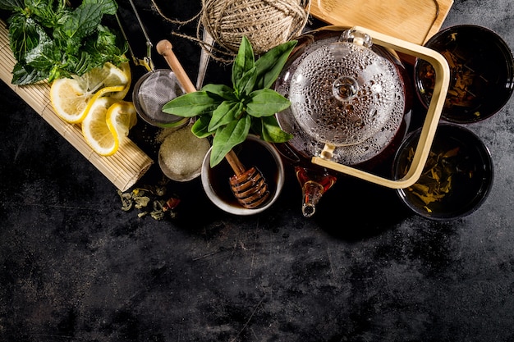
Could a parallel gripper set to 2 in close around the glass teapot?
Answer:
No.
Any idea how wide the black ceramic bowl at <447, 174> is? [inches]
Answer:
3.4 in.
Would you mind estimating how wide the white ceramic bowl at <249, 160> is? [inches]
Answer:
2.9 in.
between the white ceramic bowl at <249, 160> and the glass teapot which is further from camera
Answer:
The white ceramic bowl.
